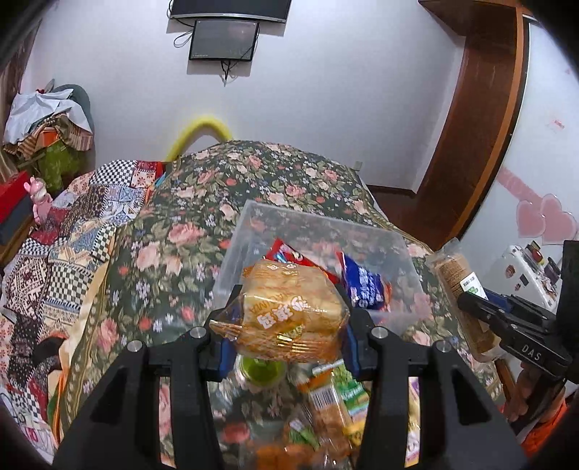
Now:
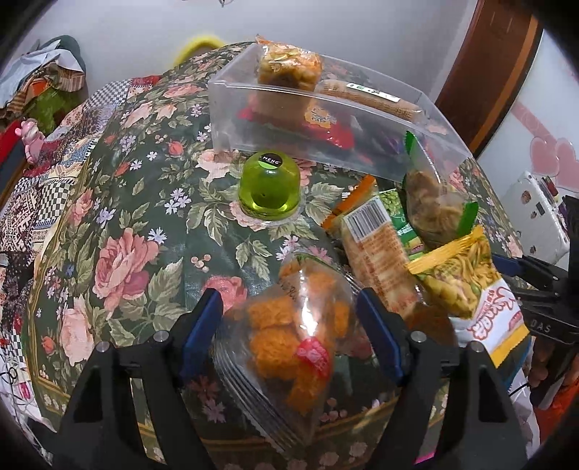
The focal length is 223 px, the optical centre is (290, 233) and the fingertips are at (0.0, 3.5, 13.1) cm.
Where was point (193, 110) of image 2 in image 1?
[198, 272]
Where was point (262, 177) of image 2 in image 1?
[257, 368]
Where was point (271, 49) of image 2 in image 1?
[261, 282]
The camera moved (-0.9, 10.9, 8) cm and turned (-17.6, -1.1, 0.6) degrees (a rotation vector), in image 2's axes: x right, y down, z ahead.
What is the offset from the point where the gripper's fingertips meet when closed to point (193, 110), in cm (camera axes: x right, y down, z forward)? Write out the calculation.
In image 1: (198, 272)
Lens distortion: too large to triangulate
Depth by eye ≈ 21.6 cm
Right of the camera ≈ -11.4 cm
Down from the camera ≈ -14.5 cm
Offset = (right, down, depth) - fingertips = (-11.4, -14.5, 21.6) - (0.0, 3.5, 13.1) = (-11.4, -18.0, 8.5) cm
Between the fingers? no
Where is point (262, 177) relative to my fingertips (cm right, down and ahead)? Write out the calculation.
In image 1: (257, 368)
Lens distortion: too large to triangulate
Depth by eye ≈ 14.3 cm
Right of the camera = (x - centre x) × depth / focal length = (262 - 290) × 14.3 / 223 = -1.8 cm
Down from the camera = (y - centre y) × depth / focal length = (177 - 233) × 14.3 / 223 = -3.6 cm
Offset = (right, down, depth) - fingertips = (-1.8, -3.6, 14.3) - (0.0, 3.5, 13.1) = (-1.8, -7.1, 1.2) cm
Between the fingers? no
